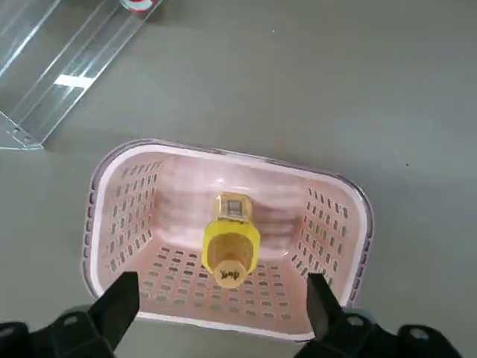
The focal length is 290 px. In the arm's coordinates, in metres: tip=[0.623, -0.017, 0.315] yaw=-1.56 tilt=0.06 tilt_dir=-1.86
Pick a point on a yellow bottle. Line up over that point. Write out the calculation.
Yellow bottle: pixel (232, 242)
Spot straight below the gripper: (227, 186)
Offset right in the image ~ 0.006 m
Offset up in the image ~ -0.026 m
Image right, in the arm's axes = (cos(yaw), sin(yaw)) = (cos(-1.56), sin(-1.56)) = (0.011, -1.000)
Image up, in the arm's axes = (-sin(yaw), cos(yaw)) = (1.000, 0.011)
Move = offset right * image right + offset up * image up = 0.006 * (0.011, -1.000) + (-0.026) * (1.000, 0.011) = (-0.026, -0.006) m
New position = tip + move = (0.623, -0.017) + (-0.026, -0.006) = (0.597, -0.023) m
Distance to move = sqrt((-0.026)**2 + (-0.006)**2) = 0.027 m
Lined up already (within 0.02 m)? 0.027 >= 0.02, so no
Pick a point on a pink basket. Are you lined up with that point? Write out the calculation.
Pink basket: pixel (175, 297)
Spot straight below the gripper: (227, 186)
Offset right in the image ~ -0.065 m
Offset up in the image ~ -0.117 m
Image right, in the arm's axes = (cos(yaw), sin(yaw)) = (cos(-1.56), sin(-1.56)) = (0.011, -1.000)
Image up, in the arm's axes = (-sin(yaw), cos(yaw)) = (1.000, 0.011)
Move = offset right * image right + offset up * image up = -0.065 * (0.011, -1.000) + (-0.117) * (1.000, 0.011) = (-0.118, 0.064) m
New position = tip + move = (0.623, -0.017) + (-0.118, 0.064) = (0.505, 0.047) m
Distance to move = sqrt((-0.118)**2 + 0.064**2) = 0.134 m
Lined up (within 0.02 m)? 0.134 >= 0.02, so no
